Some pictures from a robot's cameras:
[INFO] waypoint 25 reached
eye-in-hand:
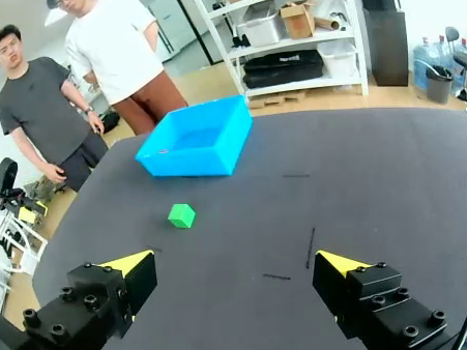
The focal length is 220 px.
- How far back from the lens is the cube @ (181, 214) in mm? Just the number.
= 351
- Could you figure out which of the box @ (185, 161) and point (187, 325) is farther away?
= box @ (185, 161)
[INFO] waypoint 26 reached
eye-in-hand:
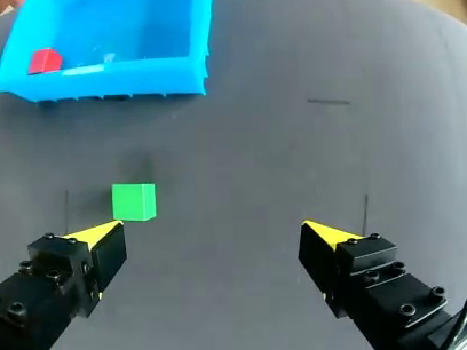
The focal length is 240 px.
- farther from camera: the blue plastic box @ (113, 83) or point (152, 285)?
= point (152, 285)
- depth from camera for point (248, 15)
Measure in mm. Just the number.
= 212
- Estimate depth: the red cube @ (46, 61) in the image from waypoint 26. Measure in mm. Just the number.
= 184
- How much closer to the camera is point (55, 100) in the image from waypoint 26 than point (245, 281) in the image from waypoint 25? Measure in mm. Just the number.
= 55
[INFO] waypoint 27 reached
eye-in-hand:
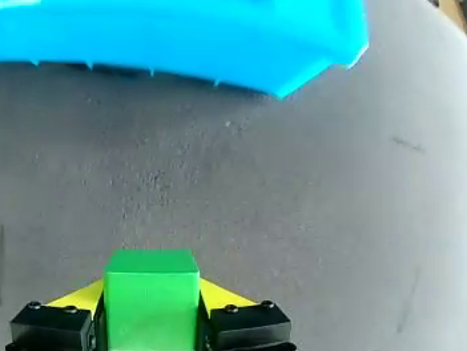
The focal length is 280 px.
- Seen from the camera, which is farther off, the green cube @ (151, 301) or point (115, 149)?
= point (115, 149)
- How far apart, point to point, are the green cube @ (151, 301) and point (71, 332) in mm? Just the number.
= 30
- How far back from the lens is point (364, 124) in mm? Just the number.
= 171
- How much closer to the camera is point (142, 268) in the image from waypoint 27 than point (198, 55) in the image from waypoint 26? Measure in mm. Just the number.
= 57
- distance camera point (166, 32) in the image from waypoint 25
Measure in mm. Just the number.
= 3180
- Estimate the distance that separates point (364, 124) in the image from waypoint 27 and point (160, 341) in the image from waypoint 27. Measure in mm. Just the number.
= 167
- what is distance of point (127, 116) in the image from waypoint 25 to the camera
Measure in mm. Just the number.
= 1060
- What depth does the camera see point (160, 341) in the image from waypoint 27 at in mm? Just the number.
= 82
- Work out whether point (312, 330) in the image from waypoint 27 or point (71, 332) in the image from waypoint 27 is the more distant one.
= point (312, 330) in the image from waypoint 27
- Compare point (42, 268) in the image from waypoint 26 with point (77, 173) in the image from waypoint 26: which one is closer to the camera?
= point (42, 268) in the image from waypoint 26
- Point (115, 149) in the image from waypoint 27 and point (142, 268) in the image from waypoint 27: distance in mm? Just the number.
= 73
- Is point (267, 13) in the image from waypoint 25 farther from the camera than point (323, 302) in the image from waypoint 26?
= yes
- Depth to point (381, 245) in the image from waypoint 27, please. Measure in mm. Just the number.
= 173
